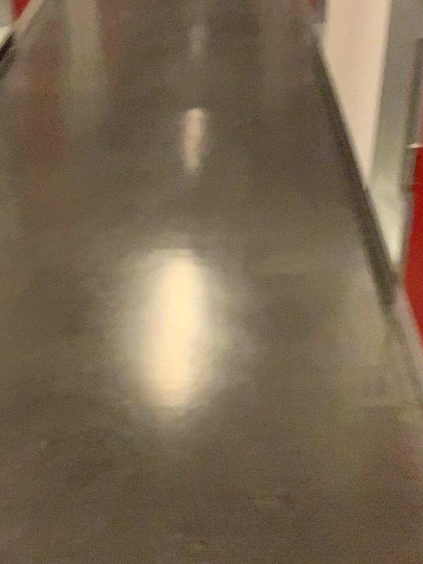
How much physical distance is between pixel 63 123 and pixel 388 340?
178 cm

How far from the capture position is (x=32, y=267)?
2398 mm

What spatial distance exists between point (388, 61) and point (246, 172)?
3.20 ft

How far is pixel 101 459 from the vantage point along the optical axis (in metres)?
1.78

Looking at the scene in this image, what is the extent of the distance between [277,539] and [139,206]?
4.52 feet

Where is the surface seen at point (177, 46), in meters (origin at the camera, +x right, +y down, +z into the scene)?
(-0.17, -1.20, 4.07)

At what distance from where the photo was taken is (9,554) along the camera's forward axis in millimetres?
1575

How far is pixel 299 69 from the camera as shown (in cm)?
374

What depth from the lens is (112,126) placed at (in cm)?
325

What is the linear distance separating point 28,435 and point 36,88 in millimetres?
2186

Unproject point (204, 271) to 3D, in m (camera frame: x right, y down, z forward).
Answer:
(-0.02, -0.03, 2.39)

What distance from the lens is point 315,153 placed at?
3.04 meters

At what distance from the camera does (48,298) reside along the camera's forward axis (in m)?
2.27

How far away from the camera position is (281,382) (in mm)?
1987

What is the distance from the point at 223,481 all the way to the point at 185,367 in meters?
0.38

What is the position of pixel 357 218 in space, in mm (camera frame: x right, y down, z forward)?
(468, -205, 2617)

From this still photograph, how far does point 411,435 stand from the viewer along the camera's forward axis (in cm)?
181
